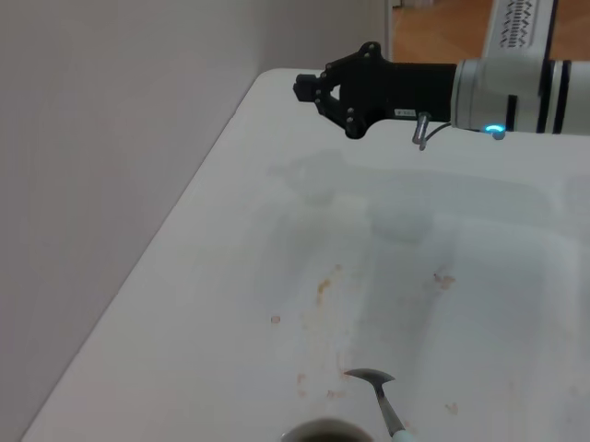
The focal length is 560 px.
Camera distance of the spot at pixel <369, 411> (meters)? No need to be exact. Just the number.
0.44
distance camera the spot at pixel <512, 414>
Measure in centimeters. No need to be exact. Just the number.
42
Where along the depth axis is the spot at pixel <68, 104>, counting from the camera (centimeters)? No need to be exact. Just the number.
46
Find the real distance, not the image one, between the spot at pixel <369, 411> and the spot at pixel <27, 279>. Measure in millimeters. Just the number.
285
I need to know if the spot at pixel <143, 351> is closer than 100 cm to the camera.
yes
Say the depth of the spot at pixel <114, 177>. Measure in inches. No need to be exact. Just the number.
21
